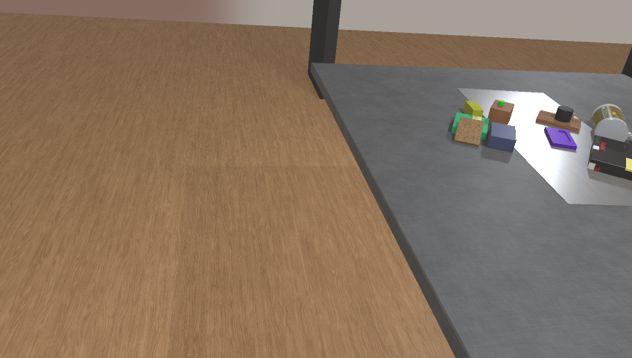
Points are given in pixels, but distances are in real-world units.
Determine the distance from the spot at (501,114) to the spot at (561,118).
17 cm

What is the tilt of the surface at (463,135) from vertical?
70°

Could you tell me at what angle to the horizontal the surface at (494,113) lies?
90°

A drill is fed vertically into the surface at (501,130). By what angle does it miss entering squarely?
0°

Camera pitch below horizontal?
29°

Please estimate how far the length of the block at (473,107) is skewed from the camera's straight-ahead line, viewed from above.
6°

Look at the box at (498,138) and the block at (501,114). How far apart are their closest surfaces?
5 cm

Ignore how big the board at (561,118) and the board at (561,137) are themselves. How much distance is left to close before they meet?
3 cm

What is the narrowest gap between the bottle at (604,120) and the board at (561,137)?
5 cm

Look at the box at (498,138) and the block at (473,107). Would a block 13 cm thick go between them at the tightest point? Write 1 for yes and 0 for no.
0

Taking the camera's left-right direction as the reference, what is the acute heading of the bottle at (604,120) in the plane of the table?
67°

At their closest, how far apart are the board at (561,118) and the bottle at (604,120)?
2 cm

